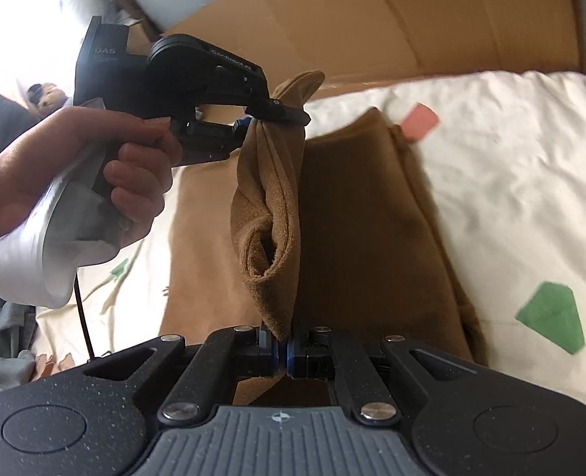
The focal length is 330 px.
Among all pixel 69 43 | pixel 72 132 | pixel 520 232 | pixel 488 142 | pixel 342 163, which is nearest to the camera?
pixel 72 132

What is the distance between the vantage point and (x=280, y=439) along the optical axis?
47 millimetres

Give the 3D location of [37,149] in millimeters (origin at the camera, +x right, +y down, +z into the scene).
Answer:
(-126, -43, 125)

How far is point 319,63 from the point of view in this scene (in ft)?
1.631

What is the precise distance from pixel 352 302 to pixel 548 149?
22.2 cm

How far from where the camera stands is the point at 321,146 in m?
0.357

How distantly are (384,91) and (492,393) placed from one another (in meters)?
0.418

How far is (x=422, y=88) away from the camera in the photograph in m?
0.359

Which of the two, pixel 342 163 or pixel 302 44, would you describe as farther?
pixel 302 44

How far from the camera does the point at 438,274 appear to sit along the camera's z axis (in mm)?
224

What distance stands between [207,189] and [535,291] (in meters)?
0.386

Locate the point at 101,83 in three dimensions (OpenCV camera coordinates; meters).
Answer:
(-0.114, -0.093, 0.160)

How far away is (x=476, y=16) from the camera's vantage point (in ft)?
0.945

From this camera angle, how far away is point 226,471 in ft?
0.130

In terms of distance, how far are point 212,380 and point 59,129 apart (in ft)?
0.490

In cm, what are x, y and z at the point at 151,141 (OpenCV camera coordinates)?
(-7.8, -5.4, 16.8)

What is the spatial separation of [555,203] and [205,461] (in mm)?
277

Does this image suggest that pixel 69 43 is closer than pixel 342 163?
No

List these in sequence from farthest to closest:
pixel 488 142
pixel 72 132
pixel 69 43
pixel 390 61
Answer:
1. pixel 69 43
2. pixel 390 61
3. pixel 488 142
4. pixel 72 132

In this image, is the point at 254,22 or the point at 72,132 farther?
the point at 254,22

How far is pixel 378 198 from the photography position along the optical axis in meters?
0.284

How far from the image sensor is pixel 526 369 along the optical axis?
0.519ft

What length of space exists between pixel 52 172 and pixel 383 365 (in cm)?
16.5
